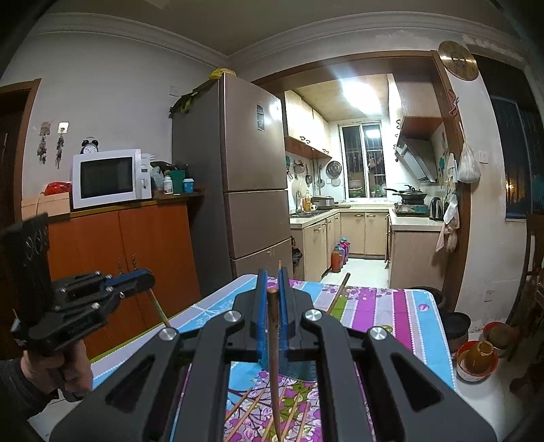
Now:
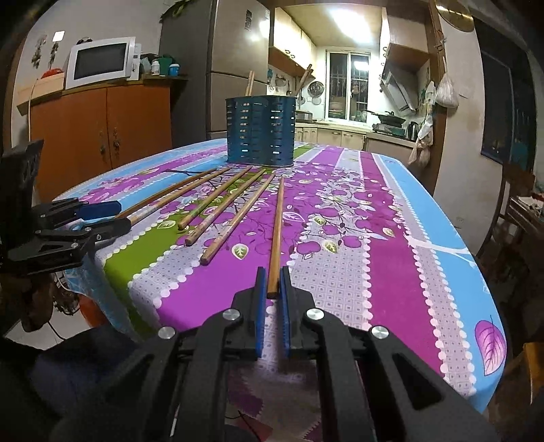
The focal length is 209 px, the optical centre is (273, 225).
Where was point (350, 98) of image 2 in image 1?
[367, 173]
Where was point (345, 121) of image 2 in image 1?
[366, 200]
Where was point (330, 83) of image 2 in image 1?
[346, 159]
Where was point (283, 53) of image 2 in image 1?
[298, 140]
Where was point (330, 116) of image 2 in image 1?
[350, 195]
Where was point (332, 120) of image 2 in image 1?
[353, 200]
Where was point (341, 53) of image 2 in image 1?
[353, 125]
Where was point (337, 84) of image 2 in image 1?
[353, 159]
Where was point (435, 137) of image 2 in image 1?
[461, 219]
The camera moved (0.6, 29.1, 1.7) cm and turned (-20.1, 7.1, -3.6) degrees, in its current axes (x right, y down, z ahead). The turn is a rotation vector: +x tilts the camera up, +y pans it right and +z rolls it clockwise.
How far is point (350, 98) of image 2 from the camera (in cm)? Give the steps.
Same point in image 1: (367, 173)
Lens distortion: too large to triangulate
Depth by eye ≈ 295.3 cm
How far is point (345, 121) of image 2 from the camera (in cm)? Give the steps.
Same point in image 1: (366, 200)
Lens distortion: too large to triangulate
Depth by eye ≈ 314.7 cm
